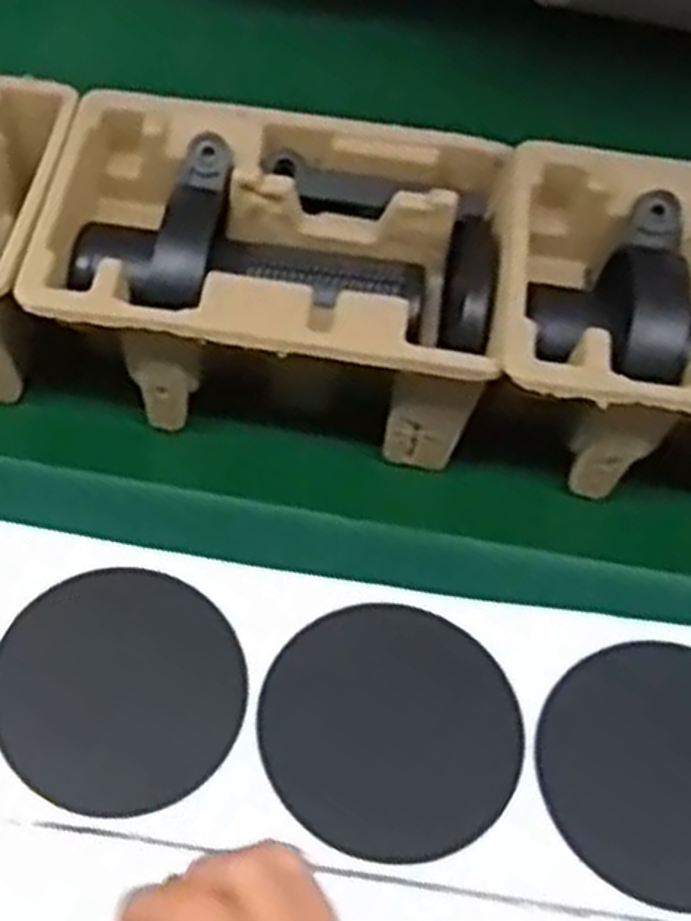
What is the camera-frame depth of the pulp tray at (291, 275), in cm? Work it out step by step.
Opposite edges: (13, 294), (500, 368)
Actual size across the view ≈ 25.0 cm
Size in pixels = √((500 − 13)² + (368 − 294)²) = 493 px
Focal length ≈ 1160 px
Depth = focal length × actual size ÷ size in pixels = 1160 × 25.0 ÷ 493 = 58.8 cm
